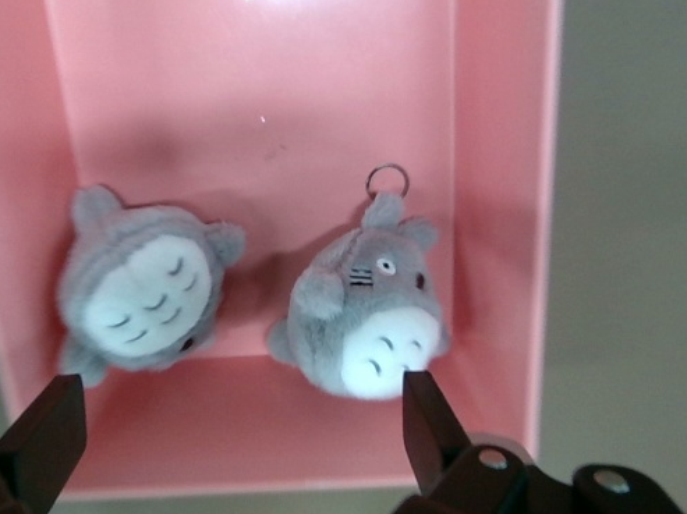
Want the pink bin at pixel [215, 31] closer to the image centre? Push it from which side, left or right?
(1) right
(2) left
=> 2
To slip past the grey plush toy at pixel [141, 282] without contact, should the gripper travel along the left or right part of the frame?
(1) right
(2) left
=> 1
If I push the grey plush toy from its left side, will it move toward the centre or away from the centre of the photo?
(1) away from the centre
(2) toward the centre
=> 2
